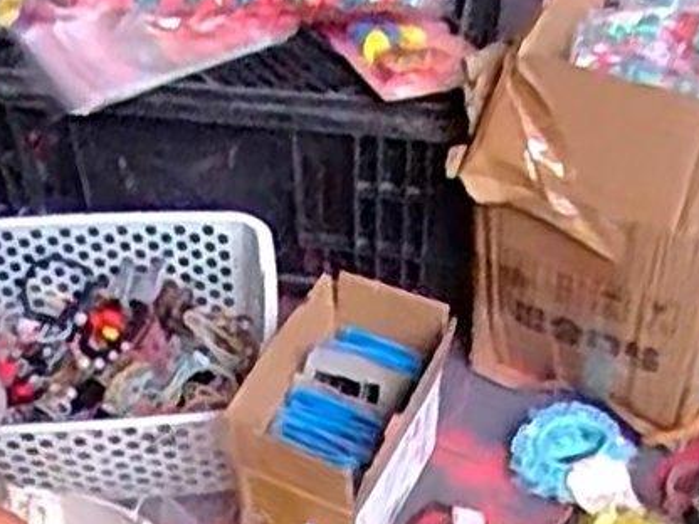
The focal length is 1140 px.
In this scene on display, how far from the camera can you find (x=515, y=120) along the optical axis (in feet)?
2.21

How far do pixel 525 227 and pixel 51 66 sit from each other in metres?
0.33

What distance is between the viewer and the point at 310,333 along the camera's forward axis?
715 mm

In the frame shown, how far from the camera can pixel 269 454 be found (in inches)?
24.81

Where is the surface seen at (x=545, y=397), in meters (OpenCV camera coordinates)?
(0.139, 0.097, 0.815)

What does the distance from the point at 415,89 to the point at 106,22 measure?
9.13 inches

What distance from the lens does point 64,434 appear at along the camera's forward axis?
67.7 cm

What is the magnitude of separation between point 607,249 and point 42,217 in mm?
403

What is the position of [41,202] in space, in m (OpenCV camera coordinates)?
(-0.230, -0.044, 0.846)

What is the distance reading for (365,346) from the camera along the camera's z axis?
0.72 meters

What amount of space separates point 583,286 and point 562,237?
1.54 inches

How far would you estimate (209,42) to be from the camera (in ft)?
2.67

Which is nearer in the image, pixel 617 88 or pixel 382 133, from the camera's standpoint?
pixel 617 88

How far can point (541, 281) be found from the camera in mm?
726

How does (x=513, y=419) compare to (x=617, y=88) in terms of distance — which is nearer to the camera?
(x=617, y=88)

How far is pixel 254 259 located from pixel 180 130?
10.5 cm

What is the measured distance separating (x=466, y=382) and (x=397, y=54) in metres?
0.24

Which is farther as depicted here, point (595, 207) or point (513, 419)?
point (513, 419)

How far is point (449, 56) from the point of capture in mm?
765

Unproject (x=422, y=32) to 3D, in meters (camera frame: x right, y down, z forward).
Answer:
(0.049, -0.156, 0.790)

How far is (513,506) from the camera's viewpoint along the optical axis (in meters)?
0.77
